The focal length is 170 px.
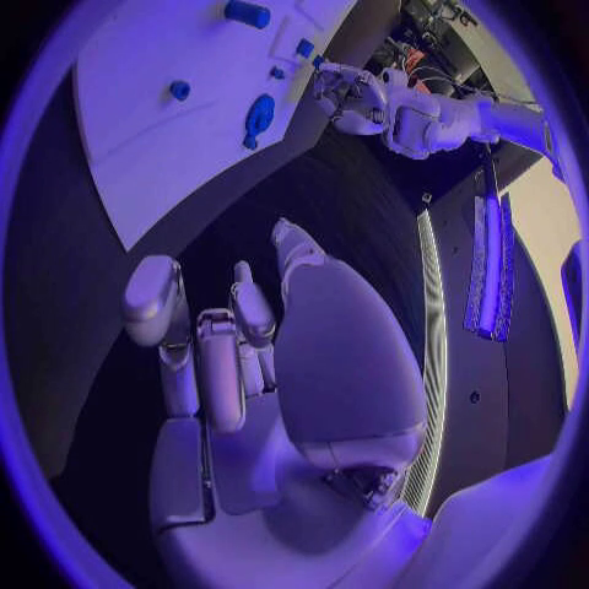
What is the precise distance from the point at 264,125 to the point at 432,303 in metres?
1.974

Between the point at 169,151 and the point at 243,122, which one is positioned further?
the point at 243,122

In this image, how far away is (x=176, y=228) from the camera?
0.769 ft

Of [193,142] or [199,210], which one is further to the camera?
[199,210]

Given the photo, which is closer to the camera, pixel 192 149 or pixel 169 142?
pixel 169 142

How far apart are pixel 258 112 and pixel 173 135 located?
13.5 cm

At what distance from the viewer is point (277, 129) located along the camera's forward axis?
11.82 inches

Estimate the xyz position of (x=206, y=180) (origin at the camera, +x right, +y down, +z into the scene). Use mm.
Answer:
(-130, -144, 222)

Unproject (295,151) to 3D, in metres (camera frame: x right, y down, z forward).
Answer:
(0.022, -0.410, 0.515)

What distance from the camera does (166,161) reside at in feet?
0.428

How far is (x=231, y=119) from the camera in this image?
0.172 metres

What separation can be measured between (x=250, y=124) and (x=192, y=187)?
0.117m

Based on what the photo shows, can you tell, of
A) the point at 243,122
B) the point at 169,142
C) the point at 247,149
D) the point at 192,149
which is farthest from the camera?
the point at 247,149

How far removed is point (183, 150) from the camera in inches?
5.59

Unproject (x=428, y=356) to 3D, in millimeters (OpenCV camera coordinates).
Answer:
(1313, 466, 1198)

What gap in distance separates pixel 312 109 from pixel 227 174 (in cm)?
30.9

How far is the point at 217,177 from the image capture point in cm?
25.5

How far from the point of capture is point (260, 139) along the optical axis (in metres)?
0.275

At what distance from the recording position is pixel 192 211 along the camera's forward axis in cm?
24.9

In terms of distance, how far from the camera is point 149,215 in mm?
153

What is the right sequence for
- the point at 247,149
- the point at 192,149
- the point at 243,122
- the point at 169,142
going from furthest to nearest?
1. the point at 247,149
2. the point at 243,122
3. the point at 192,149
4. the point at 169,142

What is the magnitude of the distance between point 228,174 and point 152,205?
17.2cm

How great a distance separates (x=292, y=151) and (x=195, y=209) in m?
0.403
